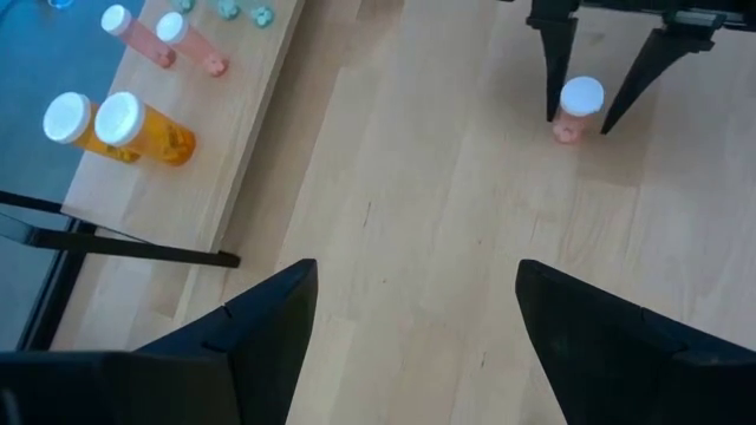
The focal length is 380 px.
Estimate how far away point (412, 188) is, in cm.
34.1
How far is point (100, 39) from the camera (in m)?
1.819
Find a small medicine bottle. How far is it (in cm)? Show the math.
Pixel: (581, 98)
Edge pixels: (560, 106), (593, 113)
Size in pixels = sqrt((593 - 560)^2 + (113 - 106)^2) = 34 px
Real size ≈ 2.2 cm
Depth = focal length * real size / size in pixels = 380 * 2.2 / 34 = 24.6 cm
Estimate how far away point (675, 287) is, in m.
0.270
